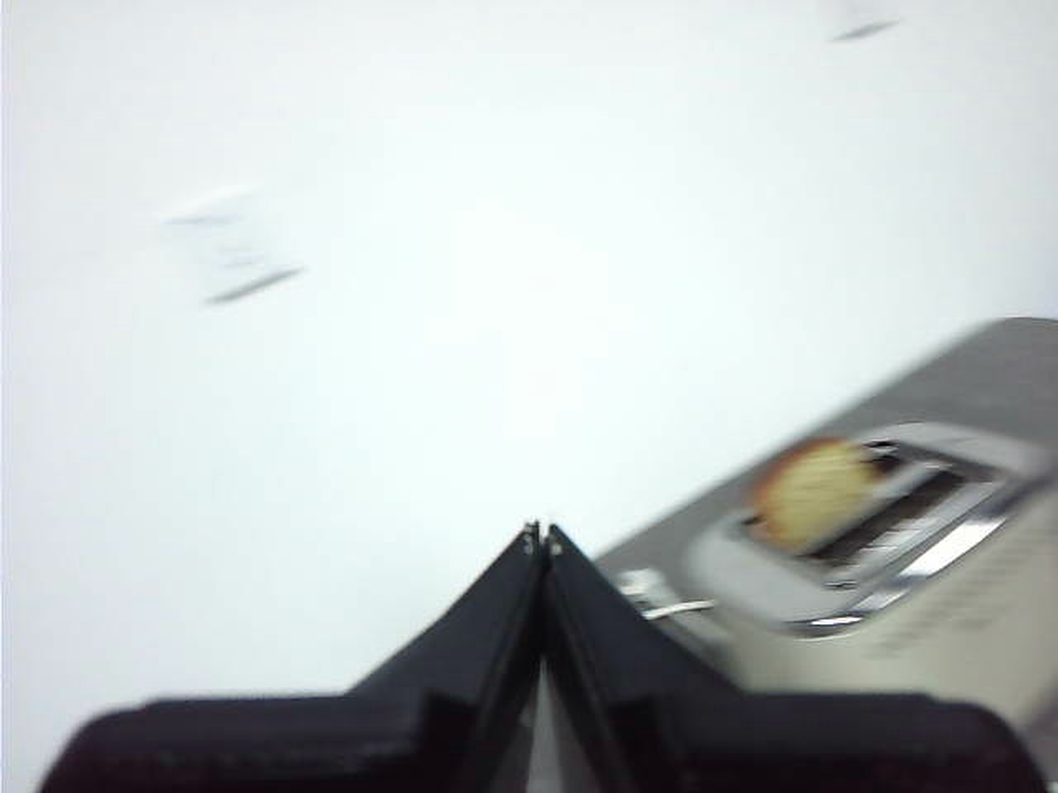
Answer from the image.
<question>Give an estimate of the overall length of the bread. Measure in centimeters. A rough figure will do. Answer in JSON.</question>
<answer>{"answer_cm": 10}</answer>
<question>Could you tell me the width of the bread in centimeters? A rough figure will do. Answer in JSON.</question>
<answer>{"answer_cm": 6}</answer>
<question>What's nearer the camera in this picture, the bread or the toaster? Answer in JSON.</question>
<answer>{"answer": "toaster"}</answer>
